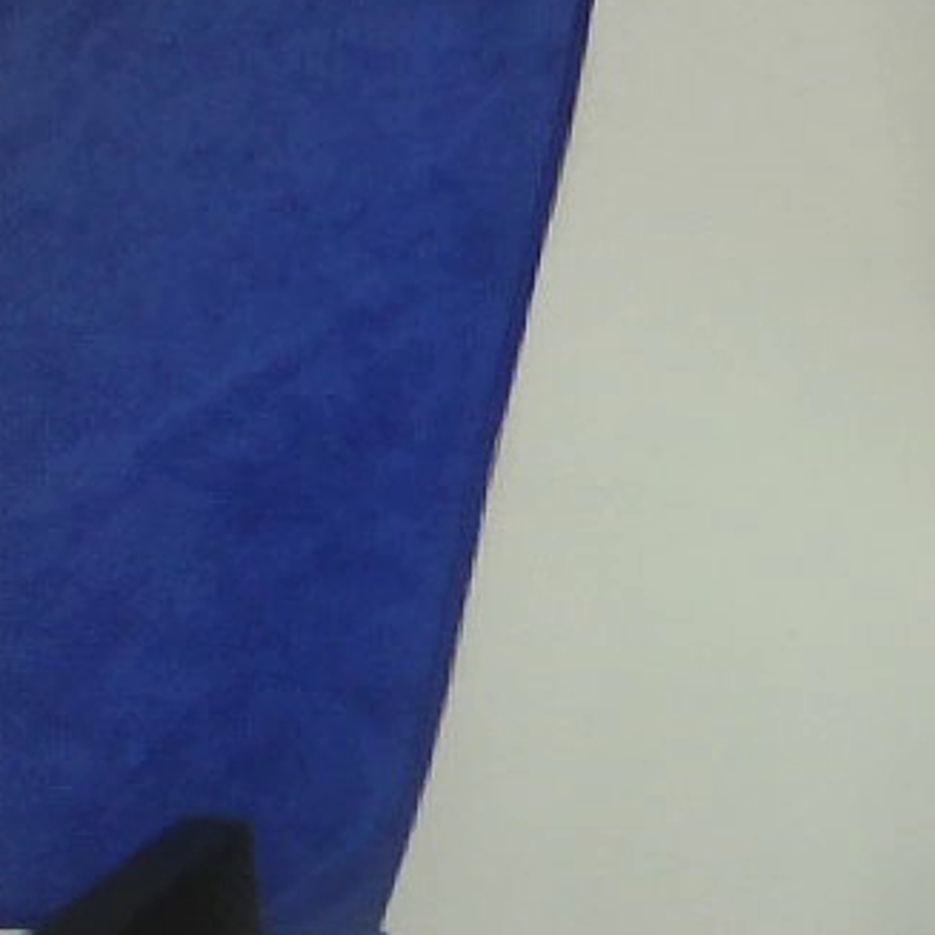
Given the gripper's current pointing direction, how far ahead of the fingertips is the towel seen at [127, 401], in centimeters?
31.2
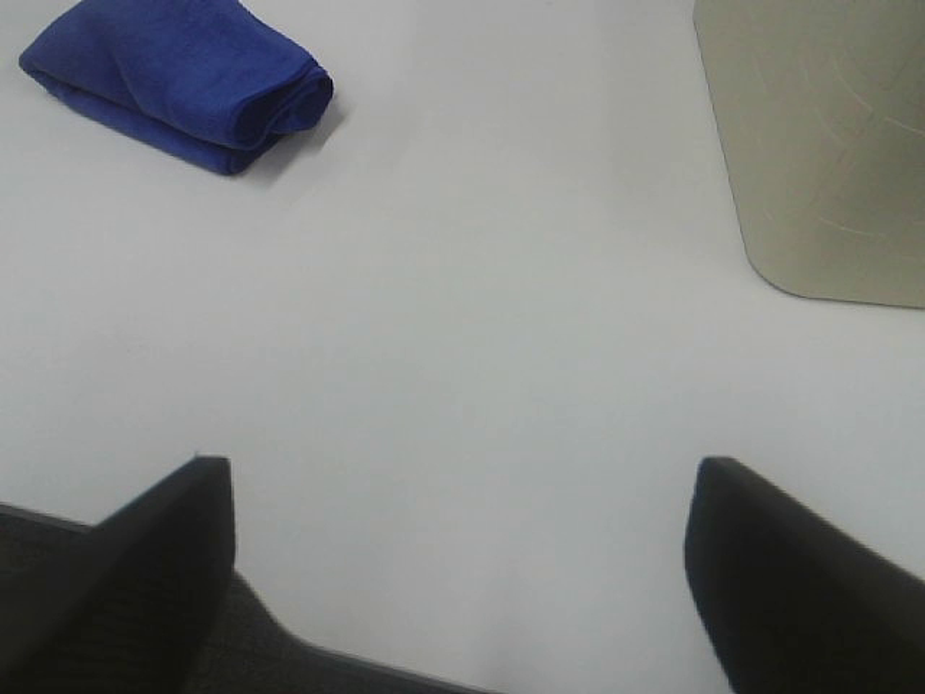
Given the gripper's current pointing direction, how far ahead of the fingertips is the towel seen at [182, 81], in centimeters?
36.8
